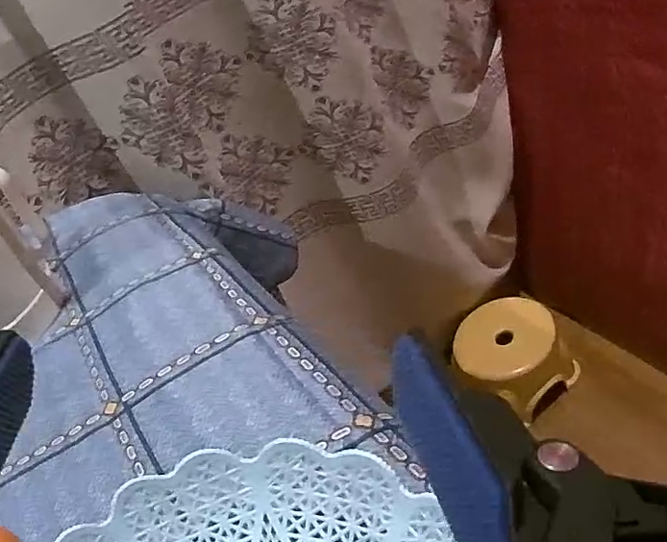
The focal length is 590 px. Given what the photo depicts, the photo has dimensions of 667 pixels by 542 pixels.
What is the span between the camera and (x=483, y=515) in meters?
0.085

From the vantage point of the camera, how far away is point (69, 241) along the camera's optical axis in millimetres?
606

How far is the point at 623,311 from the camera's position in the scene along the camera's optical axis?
102.9 centimetres

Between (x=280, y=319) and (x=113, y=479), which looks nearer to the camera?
(x=113, y=479)

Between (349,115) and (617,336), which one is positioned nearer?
(349,115)

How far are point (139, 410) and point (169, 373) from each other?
35 millimetres

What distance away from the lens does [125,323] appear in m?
0.466

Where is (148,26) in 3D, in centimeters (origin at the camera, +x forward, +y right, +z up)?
(66.5, -22.5, 30.4)

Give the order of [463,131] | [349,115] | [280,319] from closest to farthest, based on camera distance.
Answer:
[280,319] → [349,115] → [463,131]

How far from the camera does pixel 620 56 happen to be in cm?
78.4

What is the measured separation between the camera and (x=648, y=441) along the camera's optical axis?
3.078 feet

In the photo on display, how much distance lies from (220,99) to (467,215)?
0.503 m

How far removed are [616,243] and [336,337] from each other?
0.527 metres

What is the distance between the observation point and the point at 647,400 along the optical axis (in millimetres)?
994

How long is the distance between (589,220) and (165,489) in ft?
3.074

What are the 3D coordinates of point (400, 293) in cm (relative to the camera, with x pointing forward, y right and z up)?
(105.3, 12.0, -4.1)

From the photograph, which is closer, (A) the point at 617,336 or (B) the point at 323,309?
(B) the point at 323,309

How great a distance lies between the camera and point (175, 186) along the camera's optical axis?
72.5cm

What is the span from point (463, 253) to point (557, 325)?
0.970ft

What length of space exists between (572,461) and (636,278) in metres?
1.015

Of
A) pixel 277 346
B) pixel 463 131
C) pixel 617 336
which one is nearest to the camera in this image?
pixel 277 346

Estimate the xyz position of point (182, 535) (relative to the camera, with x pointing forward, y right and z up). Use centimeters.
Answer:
(27.3, -6.9, -13.7)

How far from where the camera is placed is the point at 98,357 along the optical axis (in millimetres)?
443
